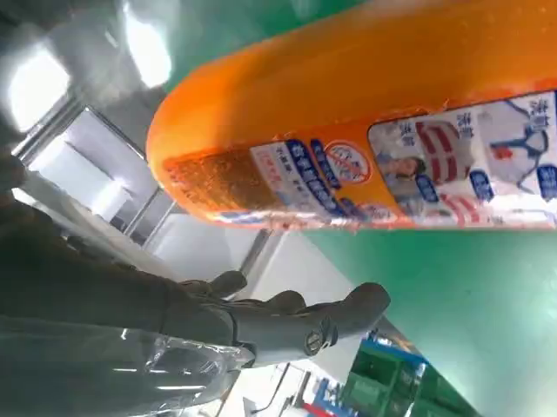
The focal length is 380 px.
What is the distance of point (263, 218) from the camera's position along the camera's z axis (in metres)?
0.166

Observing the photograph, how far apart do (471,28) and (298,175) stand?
66mm

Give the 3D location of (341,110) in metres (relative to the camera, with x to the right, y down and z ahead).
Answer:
(0.018, -0.028, 0.109)

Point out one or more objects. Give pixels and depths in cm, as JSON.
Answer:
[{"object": "orange bottle", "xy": [436, 130], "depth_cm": 9.6}]

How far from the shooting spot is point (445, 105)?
3.60 inches

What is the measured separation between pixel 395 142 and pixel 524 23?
0.038 metres

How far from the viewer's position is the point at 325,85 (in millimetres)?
113

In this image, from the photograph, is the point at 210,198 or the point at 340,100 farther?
the point at 210,198

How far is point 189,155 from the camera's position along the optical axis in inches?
6.24

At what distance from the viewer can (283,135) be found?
4.89 inches

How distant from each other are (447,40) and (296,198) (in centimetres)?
7.2

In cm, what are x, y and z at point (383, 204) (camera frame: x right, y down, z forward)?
(3.4, -0.1, 12.2)

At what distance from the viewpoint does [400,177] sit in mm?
110

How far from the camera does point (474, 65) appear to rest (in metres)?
0.087

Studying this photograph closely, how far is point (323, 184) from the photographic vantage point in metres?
0.129

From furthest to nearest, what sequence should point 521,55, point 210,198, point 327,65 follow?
point 210,198, point 327,65, point 521,55

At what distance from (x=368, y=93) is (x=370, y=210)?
0.134ft

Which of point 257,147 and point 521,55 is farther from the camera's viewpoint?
point 257,147
